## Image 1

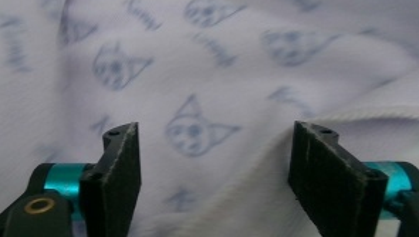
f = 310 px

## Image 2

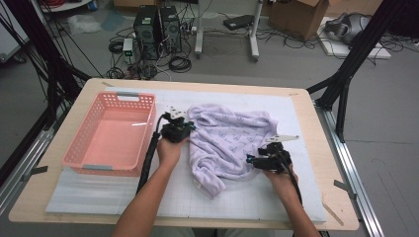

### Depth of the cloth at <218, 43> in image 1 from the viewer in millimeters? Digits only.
167

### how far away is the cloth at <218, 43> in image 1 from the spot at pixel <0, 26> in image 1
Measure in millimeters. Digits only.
116

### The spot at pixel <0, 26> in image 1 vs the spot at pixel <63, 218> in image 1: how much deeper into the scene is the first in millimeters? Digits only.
97

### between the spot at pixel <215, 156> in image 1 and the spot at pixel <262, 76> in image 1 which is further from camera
spot at pixel <262, 76> in image 1

